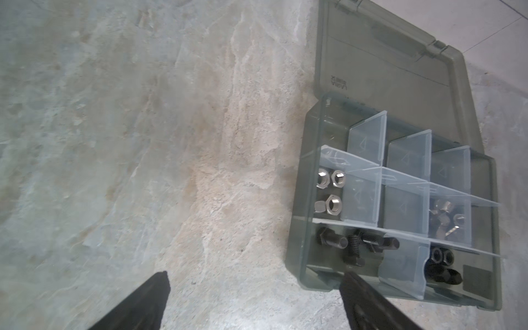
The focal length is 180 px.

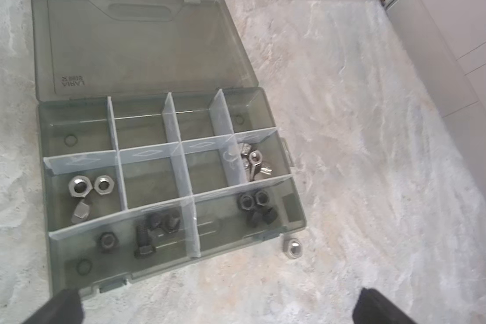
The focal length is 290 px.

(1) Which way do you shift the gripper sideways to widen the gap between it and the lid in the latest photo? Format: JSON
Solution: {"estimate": "right"}
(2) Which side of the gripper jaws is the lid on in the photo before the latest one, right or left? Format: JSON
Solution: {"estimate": "right"}
